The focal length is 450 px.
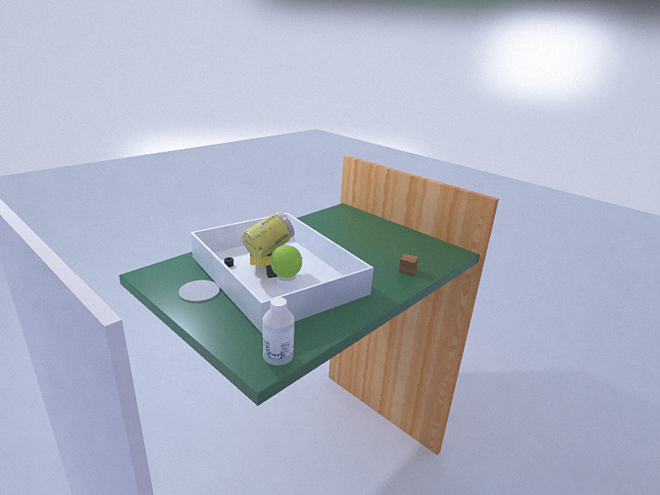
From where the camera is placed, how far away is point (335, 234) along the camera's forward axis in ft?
4.622

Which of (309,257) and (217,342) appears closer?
(217,342)

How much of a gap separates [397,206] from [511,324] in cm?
141.4

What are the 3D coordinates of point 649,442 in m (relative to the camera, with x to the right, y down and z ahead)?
(1.302, 0.794, 1.816)

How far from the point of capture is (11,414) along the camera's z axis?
177.0 centimetres

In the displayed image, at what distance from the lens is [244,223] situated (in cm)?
127.1

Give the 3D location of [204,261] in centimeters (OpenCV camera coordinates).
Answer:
(-32.4, 3.7, 114.9)

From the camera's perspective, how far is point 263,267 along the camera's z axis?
1.185 m

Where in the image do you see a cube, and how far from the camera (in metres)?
(408, 264), 1.186 metres

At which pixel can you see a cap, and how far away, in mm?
(286, 282), 1084 mm

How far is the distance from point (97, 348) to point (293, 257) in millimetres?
543

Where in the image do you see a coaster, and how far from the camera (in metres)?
(199, 290), 1.064 metres

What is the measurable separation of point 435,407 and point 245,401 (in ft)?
2.601

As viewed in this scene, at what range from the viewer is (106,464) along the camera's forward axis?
0.754 metres

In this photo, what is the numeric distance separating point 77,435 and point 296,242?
0.717 meters

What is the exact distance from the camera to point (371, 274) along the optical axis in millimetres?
1072

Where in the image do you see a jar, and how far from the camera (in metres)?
(267, 235), 1.085 metres

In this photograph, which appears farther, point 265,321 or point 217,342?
point 217,342

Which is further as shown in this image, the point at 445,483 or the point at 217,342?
the point at 445,483

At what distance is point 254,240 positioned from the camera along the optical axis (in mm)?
1071

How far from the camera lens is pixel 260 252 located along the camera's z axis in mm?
1079
